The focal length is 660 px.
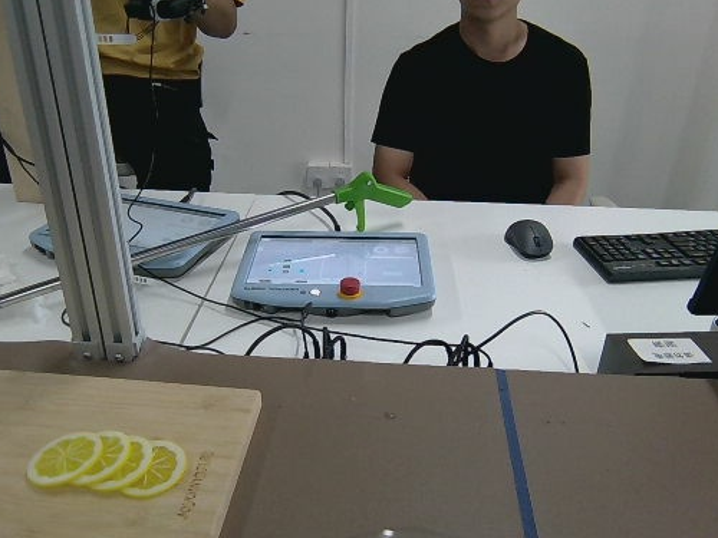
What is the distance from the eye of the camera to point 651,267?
1.067m

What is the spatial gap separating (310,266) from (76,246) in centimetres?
45.8

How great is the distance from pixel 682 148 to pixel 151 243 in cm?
215.6

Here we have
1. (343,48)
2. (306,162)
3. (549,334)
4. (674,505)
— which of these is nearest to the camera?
(674,505)

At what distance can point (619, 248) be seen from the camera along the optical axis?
1.120 meters

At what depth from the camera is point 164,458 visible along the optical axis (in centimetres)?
53.1

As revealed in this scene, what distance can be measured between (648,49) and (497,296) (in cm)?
176.9

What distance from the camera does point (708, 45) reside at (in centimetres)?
235.7

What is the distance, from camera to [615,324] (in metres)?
0.949

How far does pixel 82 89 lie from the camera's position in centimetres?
54.0

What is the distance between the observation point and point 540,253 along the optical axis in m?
1.116

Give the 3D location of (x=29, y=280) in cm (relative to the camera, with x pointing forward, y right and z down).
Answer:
(101.9, -51.1, 1.8)

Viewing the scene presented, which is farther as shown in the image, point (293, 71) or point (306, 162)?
point (306, 162)

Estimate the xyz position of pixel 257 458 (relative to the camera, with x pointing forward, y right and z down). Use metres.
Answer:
(0.564, -0.087, 0.162)

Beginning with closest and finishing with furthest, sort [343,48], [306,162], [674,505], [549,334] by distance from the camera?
[674,505] → [549,334] → [343,48] → [306,162]

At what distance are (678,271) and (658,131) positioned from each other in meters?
1.635

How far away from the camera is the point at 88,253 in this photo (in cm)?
61.0

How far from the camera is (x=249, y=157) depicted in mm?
2586

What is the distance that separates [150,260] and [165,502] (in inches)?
23.34

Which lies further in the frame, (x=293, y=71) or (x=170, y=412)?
(x=293, y=71)

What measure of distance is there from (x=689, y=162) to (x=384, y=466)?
2397 mm

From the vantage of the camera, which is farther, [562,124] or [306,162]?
[306,162]

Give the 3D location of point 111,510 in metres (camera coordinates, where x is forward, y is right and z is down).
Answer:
(0.489, -0.185, 0.180)
